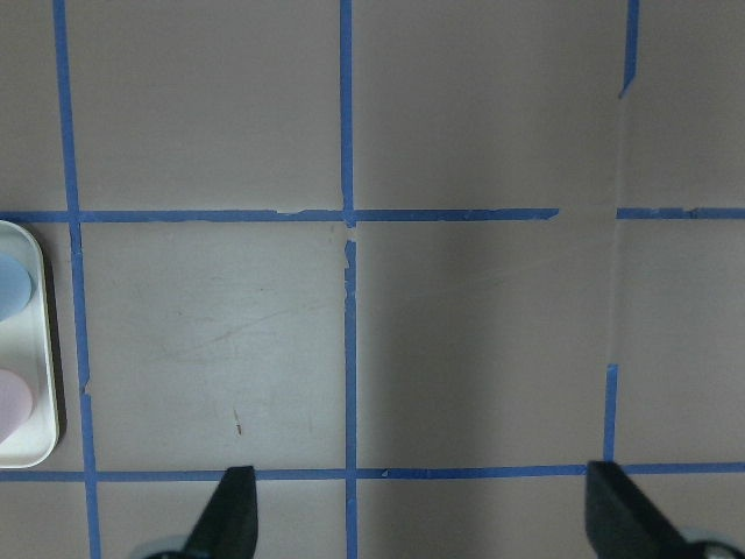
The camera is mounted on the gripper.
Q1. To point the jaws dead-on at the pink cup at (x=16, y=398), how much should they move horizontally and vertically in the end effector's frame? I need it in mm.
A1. left: 322, down: 76

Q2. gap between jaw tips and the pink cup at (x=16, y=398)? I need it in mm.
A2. 440

